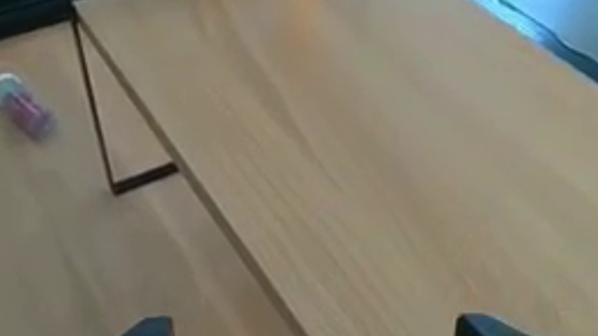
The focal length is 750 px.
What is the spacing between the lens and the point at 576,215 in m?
0.302

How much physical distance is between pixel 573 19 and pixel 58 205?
6.959ft

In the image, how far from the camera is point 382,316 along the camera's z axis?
262mm

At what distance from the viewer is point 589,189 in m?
0.314

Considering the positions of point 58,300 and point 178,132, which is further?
point 58,300

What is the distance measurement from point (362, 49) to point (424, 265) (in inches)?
5.84

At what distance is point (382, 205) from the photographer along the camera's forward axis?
305mm

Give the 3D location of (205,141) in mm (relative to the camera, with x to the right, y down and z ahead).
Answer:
(-42, -11, 333)

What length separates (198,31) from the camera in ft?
1.321

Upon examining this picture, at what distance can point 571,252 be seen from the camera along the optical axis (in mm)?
288

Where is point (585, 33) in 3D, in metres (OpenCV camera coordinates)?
(0.835, -0.390, 2.261)

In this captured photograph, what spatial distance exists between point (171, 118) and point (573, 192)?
0.585ft

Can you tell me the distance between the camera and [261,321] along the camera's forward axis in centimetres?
43.9

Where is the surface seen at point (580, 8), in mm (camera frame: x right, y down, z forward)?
(860, -486, 2370)

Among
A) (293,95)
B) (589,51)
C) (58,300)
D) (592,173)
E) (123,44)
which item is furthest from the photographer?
(589,51)

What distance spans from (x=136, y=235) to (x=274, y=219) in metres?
0.217

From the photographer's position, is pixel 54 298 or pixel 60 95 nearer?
pixel 54 298

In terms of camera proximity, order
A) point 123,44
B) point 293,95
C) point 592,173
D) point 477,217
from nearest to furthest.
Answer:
1. point 477,217
2. point 592,173
3. point 293,95
4. point 123,44

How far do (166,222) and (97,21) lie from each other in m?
0.149

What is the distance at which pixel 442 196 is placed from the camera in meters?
0.309

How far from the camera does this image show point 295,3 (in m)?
0.424

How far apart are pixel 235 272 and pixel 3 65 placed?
0.313 meters

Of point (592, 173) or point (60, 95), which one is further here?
point (60, 95)
